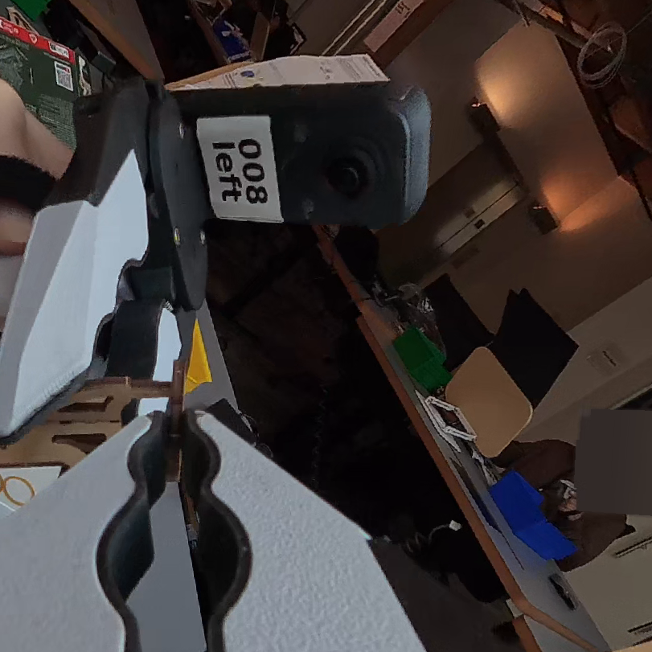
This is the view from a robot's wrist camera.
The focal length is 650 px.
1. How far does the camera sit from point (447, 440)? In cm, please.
About 217.8 cm.
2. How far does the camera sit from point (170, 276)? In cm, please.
About 22.5 cm.
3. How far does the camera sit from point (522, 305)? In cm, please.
About 222.5 cm.
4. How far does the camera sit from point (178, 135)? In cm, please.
About 23.2 cm.
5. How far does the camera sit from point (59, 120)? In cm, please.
About 82.9 cm.
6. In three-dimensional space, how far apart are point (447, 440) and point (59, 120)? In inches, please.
That's roughly 64.9 in.
